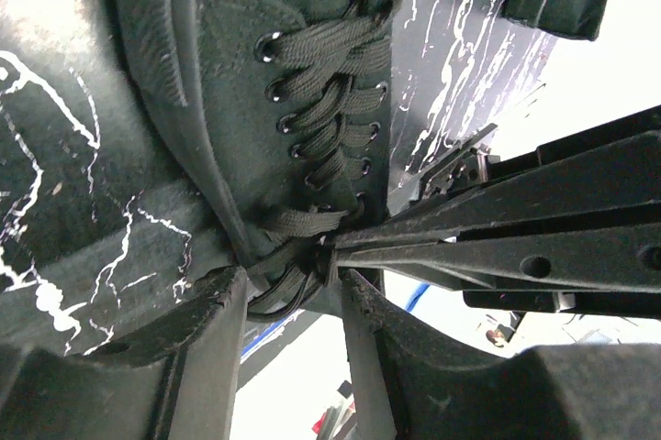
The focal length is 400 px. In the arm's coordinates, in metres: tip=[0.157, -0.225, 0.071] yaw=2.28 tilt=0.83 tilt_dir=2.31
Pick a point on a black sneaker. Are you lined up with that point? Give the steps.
Black sneaker: at (261, 72)
Spot straight below the gripper: (236, 227)
Offset right in the image ≈ 0.012 m
Offset up in the image ≈ 0.066 m
Image right, in the arm's axes = (cos(yaw), sin(yaw)) = (cos(2.28), sin(2.28)) = (-0.651, 0.759)
Image up, in the arm's axes = (-sin(yaw), cos(yaw)) = (-0.759, -0.651)
Move = offset right × image right + offset up × image up = 0.012 × (-0.651, 0.759) + 0.066 × (-0.759, -0.651) = (-0.058, -0.034) m
Goal = tip + move = (0.157, -0.225) + (-0.058, -0.034) = (0.099, -0.259) m
Length of the move = √((-0.058)² + (-0.034)²) = 0.067 m
Lined up (within 0.02 m)? 0.067 ≥ 0.02, so no
